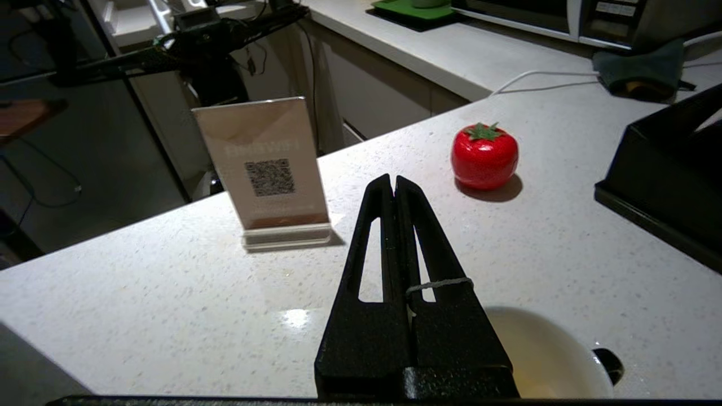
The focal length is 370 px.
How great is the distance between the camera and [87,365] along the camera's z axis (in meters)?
0.316

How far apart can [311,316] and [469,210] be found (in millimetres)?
210

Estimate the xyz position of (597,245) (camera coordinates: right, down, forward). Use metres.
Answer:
(0.232, 0.039, 0.364)

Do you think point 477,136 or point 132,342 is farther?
point 477,136

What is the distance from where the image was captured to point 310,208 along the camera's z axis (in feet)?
1.303

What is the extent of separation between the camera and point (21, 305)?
372 millimetres

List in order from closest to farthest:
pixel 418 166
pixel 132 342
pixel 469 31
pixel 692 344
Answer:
1. pixel 692 344
2. pixel 132 342
3. pixel 418 166
4. pixel 469 31

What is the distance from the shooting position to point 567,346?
0.655 ft

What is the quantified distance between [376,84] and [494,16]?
1.151ft

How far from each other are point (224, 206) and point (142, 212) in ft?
4.774

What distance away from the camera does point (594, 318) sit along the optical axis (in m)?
0.309

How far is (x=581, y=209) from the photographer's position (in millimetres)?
400

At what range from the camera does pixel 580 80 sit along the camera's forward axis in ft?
2.036

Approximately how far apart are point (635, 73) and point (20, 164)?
1844 millimetres

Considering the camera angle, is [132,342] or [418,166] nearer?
[132,342]

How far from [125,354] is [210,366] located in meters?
0.083

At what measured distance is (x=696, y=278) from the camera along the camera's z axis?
0.327 metres

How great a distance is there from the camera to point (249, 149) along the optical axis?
348 millimetres

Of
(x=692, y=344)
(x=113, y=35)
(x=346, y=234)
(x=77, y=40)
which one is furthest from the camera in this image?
(x=113, y=35)

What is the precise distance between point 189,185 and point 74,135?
1.536 ft

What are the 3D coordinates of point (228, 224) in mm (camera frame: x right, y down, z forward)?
(-161, 21, 439)

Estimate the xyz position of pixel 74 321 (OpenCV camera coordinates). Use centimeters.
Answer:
(-28.0, 11.1, 35.2)

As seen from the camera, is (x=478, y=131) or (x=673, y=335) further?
(x=478, y=131)
